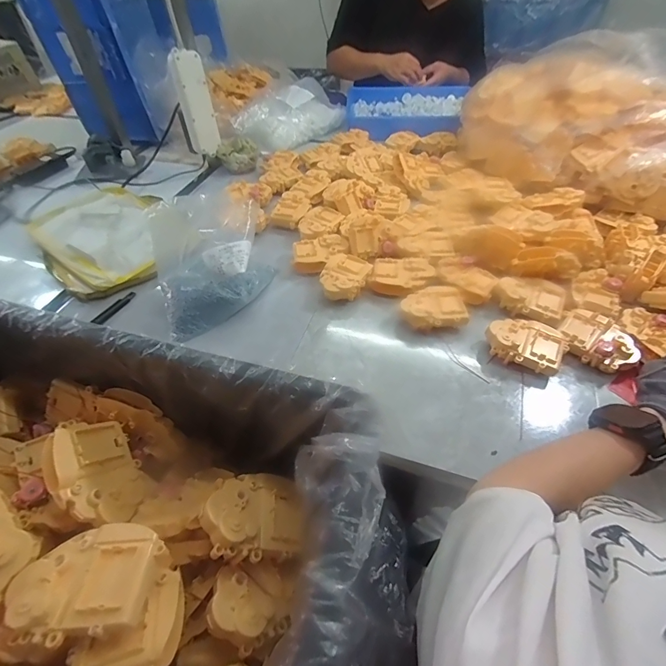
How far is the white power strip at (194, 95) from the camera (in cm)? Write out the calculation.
Endpoints: (181, 48), (211, 157)
Real span: about 23.4 cm
Span in pixels = sqrt((211 - 181)^2 + (157 - 48)^2) = 113 px
Focal length: about 380 px
Depth = focal length * real span / span in pixels = 380 * 23.4 / 113 = 78.7 cm
